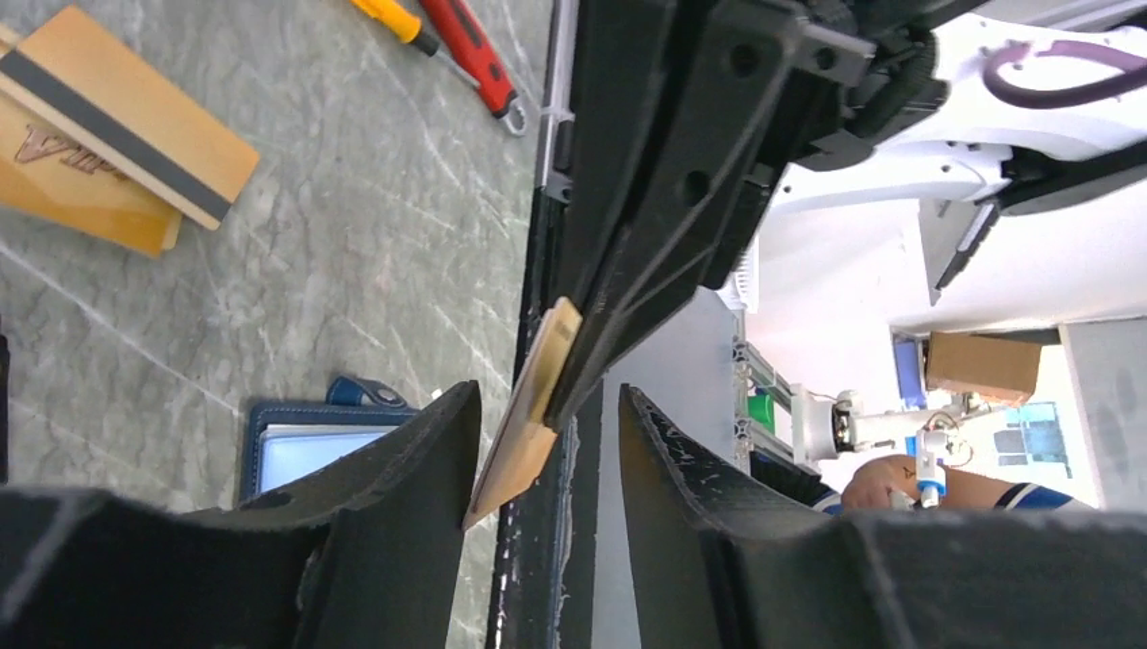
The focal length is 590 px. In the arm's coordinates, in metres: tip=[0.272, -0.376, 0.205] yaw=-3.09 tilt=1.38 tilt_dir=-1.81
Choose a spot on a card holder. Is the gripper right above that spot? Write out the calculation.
Card holder: pixel (364, 404)
Where the gripper would land: (198, 447)
Offset right in the picture ~ 0.077 m
Offset up in the picture ~ 0.032 m
Picture right, in the arm's axes = (cos(yaw), sin(yaw)) = (cos(-3.09), sin(-3.09)) = (-0.999, -0.052)
Picture up, in the arm's axes = (-sin(yaw), cos(yaw)) = (0.052, -0.999)
Move = offset right * picture right + offset up * picture up = 0.077 * (-0.999, -0.052) + 0.032 * (0.052, -0.999) = (-0.075, -0.036) m
New position = tip + move = (0.272, -0.376) + (-0.075, -0.036) = (0.197, -0.412) m
Length of the move = sqrt((-0.075)**2 + (-0.036)**2) = 0.083 m
Lined up (within 0.02 m)? 0.083 >= 0.02, so no
